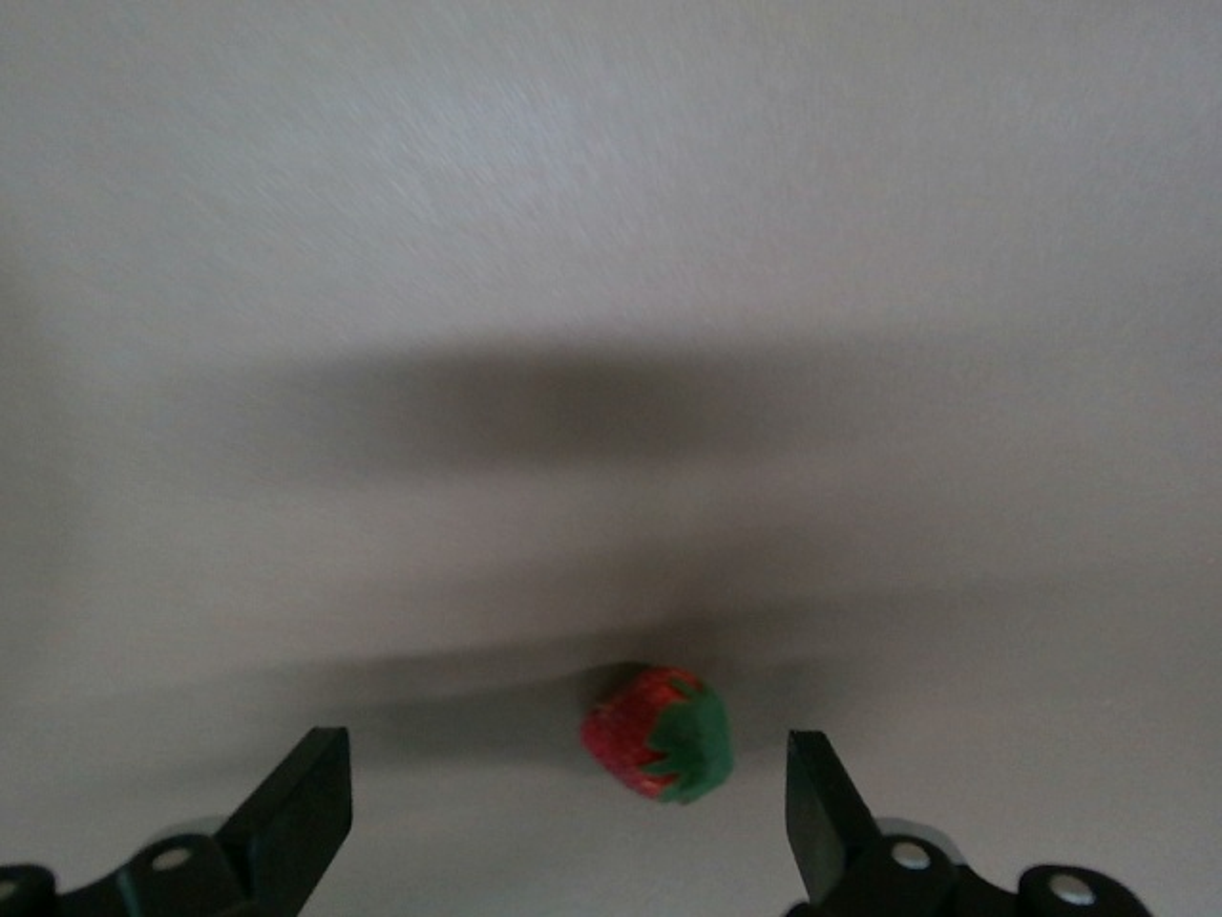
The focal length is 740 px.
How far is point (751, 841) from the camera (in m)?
0.202
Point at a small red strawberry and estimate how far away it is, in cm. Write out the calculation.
Pixel: (659, 734)
Endpoints: (619, 690), (715, 786)
Size in pixels = √((715 - 619)² + (786 - 690)²) = 136 px
Real size ≈ 3.1 cm
Depth = focal length × real size / size in pixels = 740 × 3.1 / 136 = 16.9 cm
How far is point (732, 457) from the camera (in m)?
0.175
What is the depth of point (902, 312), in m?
0.170
